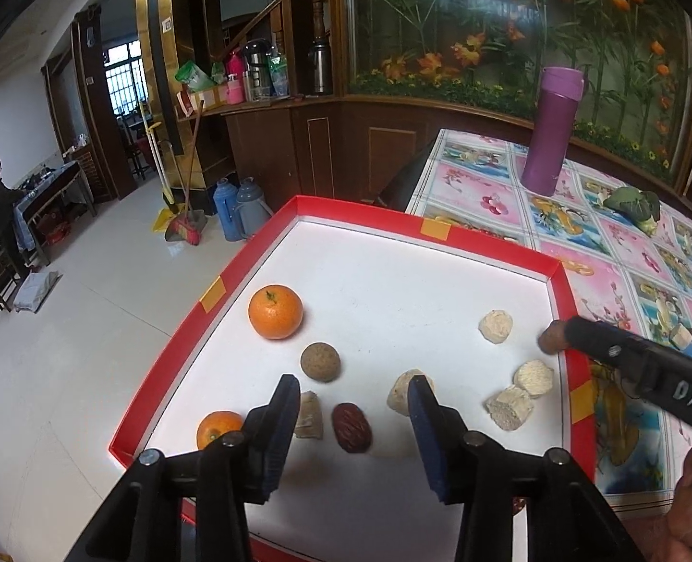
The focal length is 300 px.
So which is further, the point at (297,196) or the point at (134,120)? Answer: The more distant is the point at (134,120).
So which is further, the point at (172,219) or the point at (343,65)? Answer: The more distant is the point at (172,219).
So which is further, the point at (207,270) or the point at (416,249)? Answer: The more distant is the point at (207,270).
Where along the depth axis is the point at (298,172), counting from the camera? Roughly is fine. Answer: I'd estimate 1.4 metres.
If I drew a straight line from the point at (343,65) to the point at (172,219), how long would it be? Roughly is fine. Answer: Approximately 1.6 metres.
